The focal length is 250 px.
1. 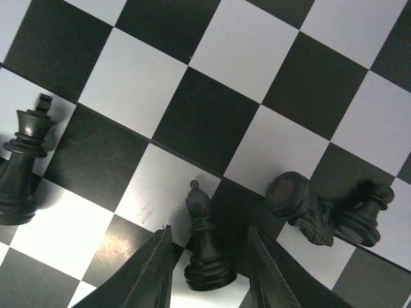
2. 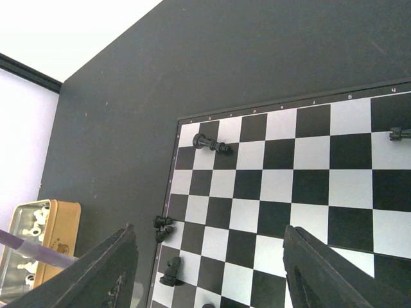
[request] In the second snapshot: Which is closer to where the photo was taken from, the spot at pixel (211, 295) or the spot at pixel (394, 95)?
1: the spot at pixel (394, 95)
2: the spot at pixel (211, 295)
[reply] 1
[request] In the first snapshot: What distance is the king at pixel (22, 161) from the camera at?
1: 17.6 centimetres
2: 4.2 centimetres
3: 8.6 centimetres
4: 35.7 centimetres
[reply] 3
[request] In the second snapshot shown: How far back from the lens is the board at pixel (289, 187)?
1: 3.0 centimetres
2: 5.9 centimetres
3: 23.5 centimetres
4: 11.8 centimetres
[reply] 3
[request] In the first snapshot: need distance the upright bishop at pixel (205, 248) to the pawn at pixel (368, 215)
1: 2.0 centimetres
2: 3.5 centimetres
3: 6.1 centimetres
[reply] 3
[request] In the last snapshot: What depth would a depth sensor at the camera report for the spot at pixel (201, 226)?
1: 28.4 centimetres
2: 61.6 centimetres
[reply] 1
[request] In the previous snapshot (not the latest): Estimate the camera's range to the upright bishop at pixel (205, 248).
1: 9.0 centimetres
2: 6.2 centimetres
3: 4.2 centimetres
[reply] 1
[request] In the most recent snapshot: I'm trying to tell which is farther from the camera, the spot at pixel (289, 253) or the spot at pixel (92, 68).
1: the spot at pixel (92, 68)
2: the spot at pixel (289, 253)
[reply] 1
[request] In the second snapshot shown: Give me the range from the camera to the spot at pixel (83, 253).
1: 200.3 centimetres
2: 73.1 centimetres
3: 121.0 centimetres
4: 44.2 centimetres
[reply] 4
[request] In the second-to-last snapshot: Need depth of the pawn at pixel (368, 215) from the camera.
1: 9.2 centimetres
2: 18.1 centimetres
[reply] 1
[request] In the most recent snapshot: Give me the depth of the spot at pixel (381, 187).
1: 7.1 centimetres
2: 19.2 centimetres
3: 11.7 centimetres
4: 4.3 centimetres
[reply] 2
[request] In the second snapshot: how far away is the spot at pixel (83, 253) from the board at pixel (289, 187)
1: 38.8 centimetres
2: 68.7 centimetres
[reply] 1
